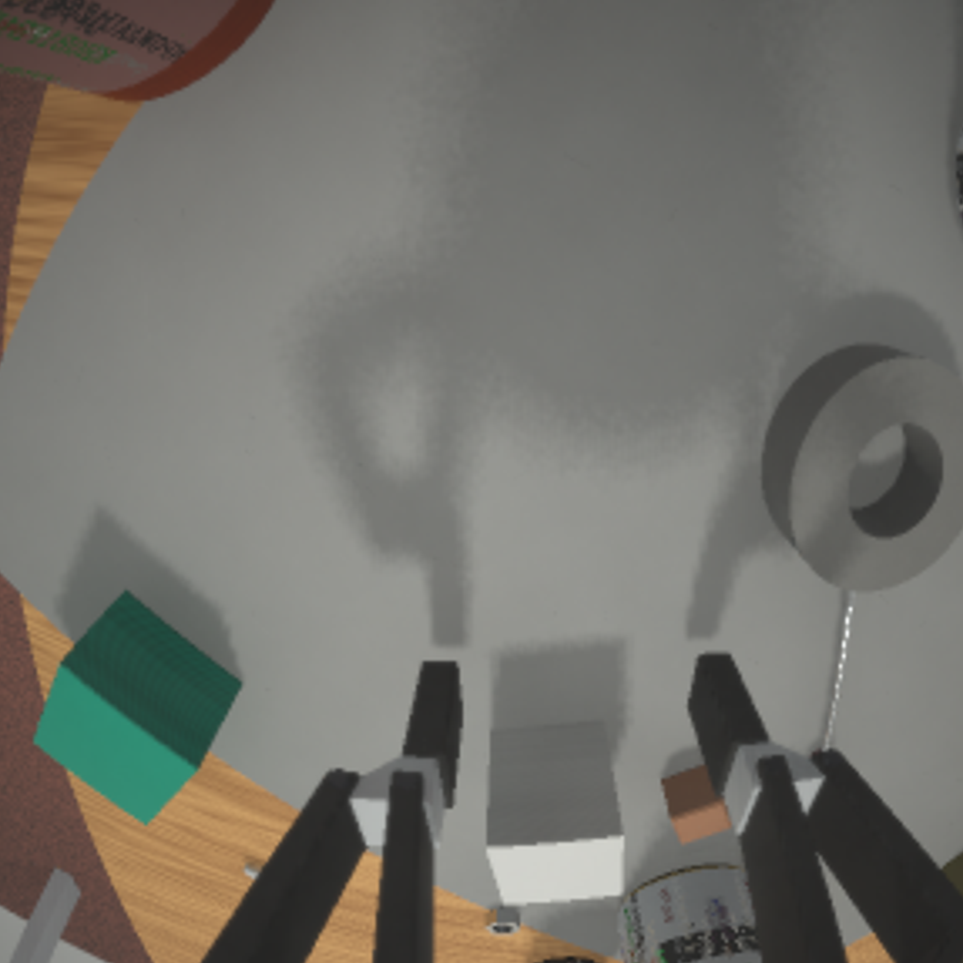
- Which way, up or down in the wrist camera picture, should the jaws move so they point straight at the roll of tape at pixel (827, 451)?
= up
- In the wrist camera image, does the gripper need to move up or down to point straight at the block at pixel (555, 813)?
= down
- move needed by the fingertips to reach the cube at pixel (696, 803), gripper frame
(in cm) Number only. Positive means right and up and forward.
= (4.7, -5.9, 0.1)
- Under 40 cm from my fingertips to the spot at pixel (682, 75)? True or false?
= True.
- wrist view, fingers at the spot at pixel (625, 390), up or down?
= up
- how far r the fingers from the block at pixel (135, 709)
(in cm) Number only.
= 12.9
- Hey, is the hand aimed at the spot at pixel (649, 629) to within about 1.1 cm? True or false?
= False.
